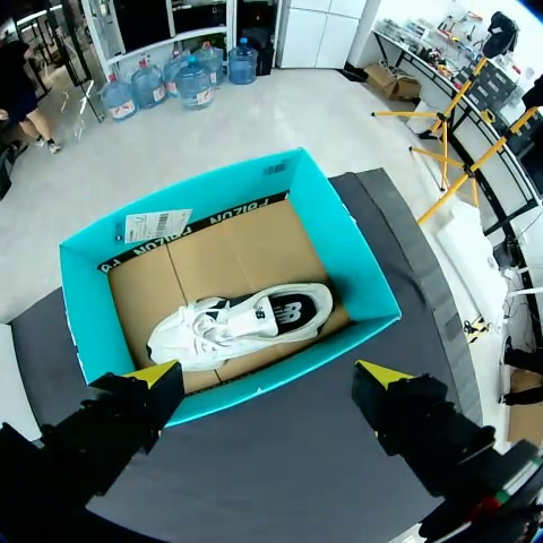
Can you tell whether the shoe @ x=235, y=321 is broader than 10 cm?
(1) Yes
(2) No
(2)
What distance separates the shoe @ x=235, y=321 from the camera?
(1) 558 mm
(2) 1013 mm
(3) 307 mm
(3)
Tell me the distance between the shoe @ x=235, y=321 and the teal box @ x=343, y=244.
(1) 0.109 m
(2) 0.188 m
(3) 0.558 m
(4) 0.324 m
(2)
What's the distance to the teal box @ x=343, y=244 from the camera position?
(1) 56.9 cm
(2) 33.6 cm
(2)
